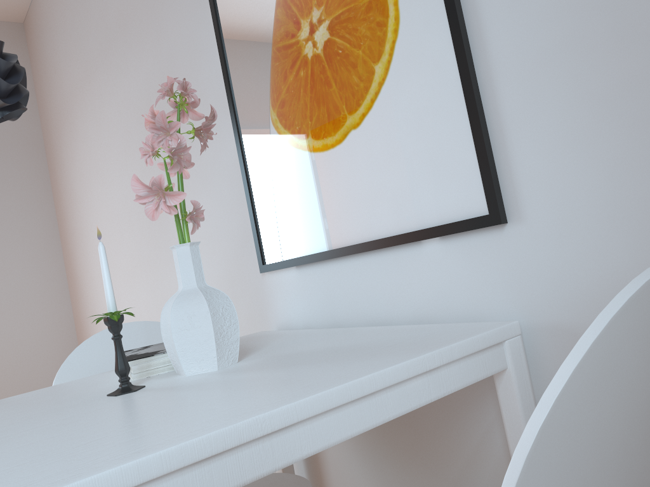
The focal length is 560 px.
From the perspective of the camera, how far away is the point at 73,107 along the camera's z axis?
2878mm

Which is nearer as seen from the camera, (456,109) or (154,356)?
(456,109)

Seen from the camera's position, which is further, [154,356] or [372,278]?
[372,278]

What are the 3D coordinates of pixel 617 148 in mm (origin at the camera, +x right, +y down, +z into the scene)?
(440, -126, 800)

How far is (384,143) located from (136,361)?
659mm

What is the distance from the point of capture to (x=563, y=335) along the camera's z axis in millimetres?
900

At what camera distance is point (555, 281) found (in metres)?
0.90

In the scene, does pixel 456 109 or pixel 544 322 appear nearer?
pixel 544 322

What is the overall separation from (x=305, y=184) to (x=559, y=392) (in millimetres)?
1037

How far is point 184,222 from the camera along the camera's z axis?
1.08m

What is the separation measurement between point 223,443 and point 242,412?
61 millimetres

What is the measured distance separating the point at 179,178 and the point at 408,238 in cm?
46

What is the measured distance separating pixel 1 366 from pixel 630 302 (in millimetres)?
3430

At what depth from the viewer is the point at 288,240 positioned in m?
1.47

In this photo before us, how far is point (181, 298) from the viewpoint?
103cm

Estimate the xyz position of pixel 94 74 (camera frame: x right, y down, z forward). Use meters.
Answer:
(-0.98, -0.74, 2.56)

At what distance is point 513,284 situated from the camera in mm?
961

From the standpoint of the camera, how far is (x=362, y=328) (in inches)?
47.7

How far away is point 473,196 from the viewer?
0.99 meters

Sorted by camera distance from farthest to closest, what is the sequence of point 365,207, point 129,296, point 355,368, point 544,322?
1. point 129,296
2. point 365,207
3. point 544,322
4. point 355,368

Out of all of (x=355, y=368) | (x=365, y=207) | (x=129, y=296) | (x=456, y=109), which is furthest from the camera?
(x=129, y=296)

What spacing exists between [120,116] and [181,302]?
1582 millimetres

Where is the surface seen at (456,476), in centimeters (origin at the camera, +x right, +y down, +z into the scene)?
(30, 48, 112)
